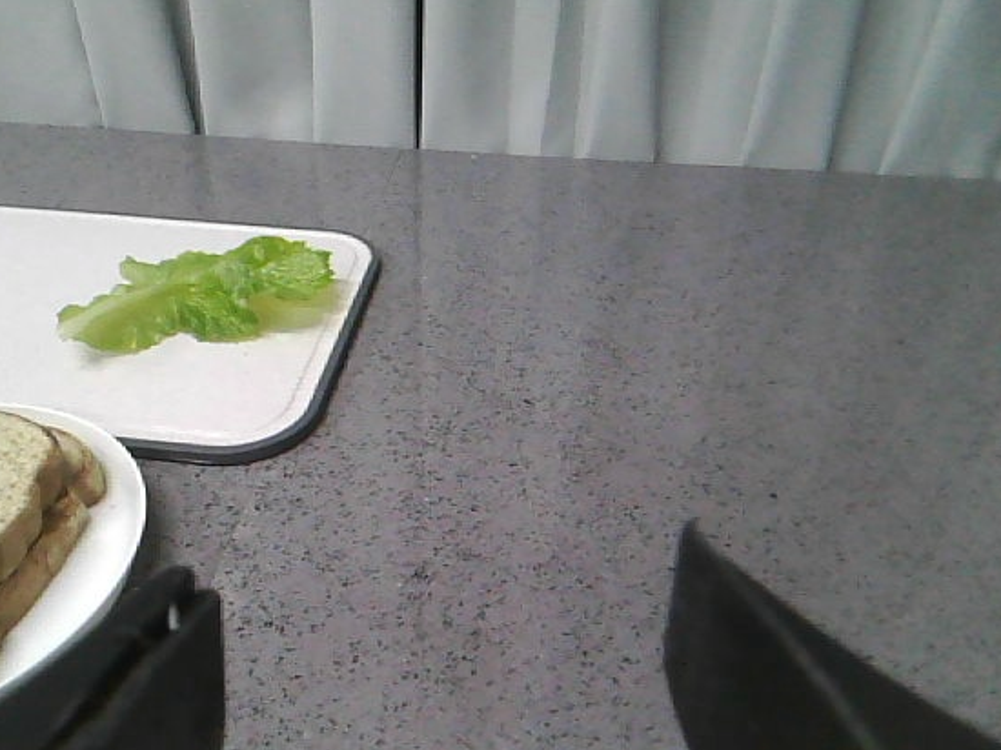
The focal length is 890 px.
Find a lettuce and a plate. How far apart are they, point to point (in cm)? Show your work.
Lettuce: at (199, 292), depth ≈ 51.6 cm
Plate: at (82, 592), depth ≈ 34.6 cm
Difference in the image plane ≈ 13.2 cm
Depth difference = 51.6 - 34.6 = 17.0 cm
Total distance = √(difference in the image plane² + depth difference²) = √(13.2² + 17.0²) = 21.5 cm
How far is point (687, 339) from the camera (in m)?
0.522
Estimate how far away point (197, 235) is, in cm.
61.4
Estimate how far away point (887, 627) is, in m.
0.349
